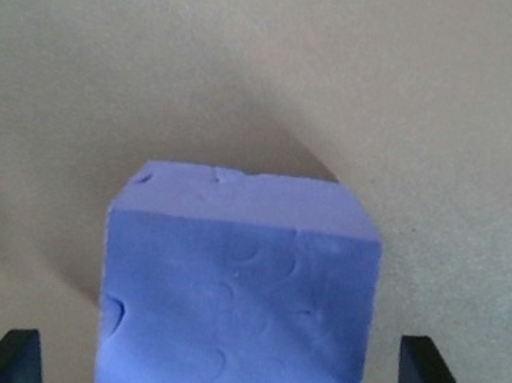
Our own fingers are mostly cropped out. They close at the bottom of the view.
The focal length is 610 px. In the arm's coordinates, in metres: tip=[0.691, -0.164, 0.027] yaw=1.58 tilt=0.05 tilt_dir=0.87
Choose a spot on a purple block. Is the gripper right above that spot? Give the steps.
Purple block: at (239, 289)
Spot straight below the gripper: (221, 365)
Offset right in the picture: about 0.005 m
Offset up in the picture: about 0.032 m
Picture right, in the arm's axes = (cos(yaw), sin(yaw)) = (cos(1.58), sin(1.58)) = (-0.009, 1.000)
Picture up, in the arm's axes = (-sin(yaw), cos(yaw)) = (-1.000, -0.009)
Move = offset right * picture right + offset up * picture up = 0.005 * (-0.009, 1.000) + 0.032 * (-1.000, -0.009) = (-0.032, 0.005) m
Goal = tip + move = (0.691, -0.164) + (-0.032, 0.005) = (0.659, -0.159) m
Distance to move = sqrt((-0.032)^2 + 0.005^2) = 0.032 m
Lined up (within 0.02 m)? 0.032 >= 0.02, so no
